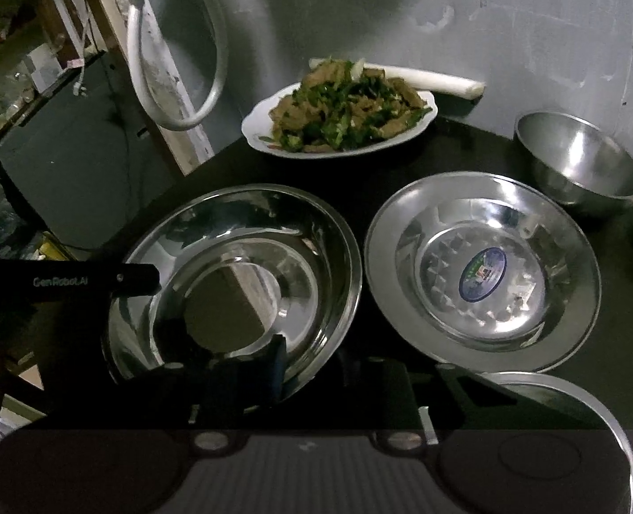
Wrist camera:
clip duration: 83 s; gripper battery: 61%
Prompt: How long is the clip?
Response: 83 seconds

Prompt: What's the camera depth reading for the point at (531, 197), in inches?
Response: approx. 8.2 inches

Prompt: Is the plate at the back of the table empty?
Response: No, it is piled with a cooked dish of green vegetables and brown pieces.

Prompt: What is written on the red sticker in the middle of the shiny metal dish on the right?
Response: The sticker is blue rather than red, and its writing is too small to read clearly.

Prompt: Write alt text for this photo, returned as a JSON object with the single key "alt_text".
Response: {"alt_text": "Shiny metal dishes and a white plate of cooked food on a dark table against a grey wall, with a black gripper in the foreground."}

